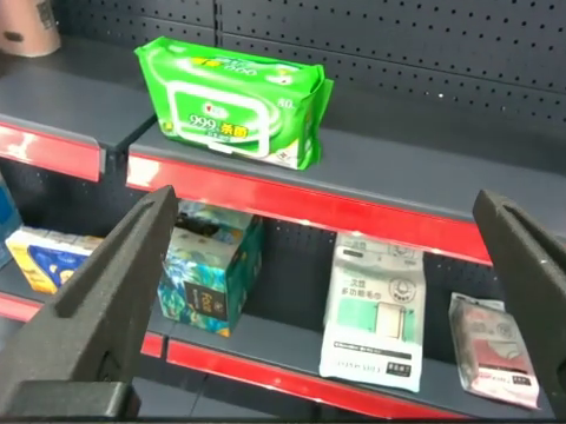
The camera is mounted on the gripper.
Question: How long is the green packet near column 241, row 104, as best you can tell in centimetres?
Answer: 18.2 centimetres

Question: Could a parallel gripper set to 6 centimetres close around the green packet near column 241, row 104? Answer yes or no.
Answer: no

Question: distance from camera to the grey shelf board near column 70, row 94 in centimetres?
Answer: 49.0 centimetres

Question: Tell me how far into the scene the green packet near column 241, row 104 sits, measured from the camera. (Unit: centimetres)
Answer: 37.8 centimetres

